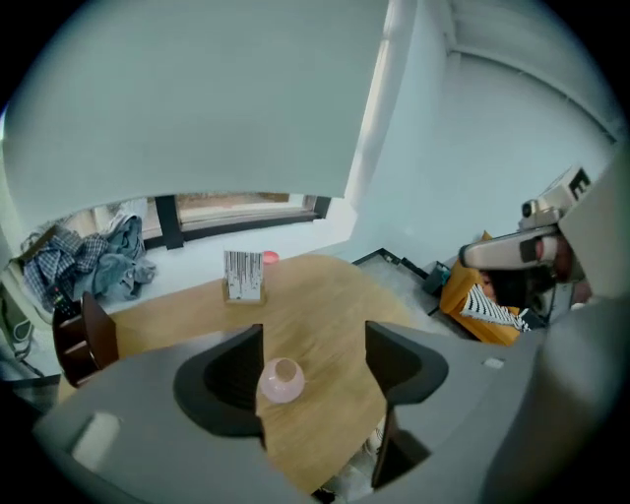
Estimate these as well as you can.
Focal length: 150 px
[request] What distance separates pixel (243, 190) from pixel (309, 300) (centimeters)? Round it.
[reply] Around 49 cm.
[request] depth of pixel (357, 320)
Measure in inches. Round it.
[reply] It's roughly 15 in from the lens.
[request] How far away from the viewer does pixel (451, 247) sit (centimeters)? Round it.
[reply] It's roughly 125 cm from the lens.
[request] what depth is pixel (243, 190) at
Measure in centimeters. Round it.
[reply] Somewhere near 54 cm.
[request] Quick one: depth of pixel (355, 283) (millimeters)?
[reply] Estimated at 504 mm.
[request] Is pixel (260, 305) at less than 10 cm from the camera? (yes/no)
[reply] no
